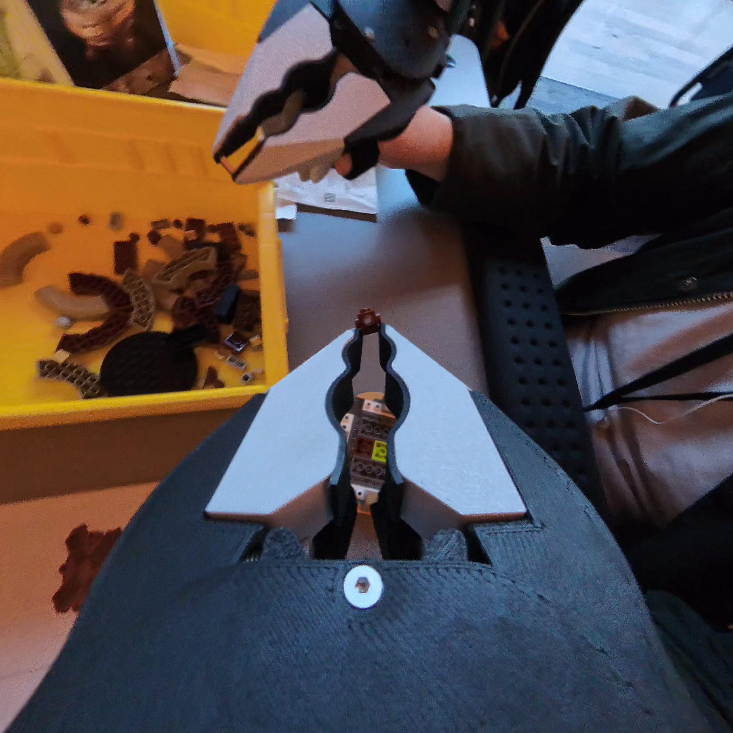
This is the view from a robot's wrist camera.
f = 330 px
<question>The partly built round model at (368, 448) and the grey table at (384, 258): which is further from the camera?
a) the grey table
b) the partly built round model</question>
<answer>a</answer>
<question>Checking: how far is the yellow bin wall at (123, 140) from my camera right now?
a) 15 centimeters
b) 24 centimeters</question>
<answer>b</answer>
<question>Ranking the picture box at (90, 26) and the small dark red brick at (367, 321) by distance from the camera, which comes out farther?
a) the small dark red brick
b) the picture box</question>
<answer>b</answer>
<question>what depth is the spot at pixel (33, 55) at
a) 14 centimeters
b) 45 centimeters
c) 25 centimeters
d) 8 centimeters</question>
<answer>c</answer>
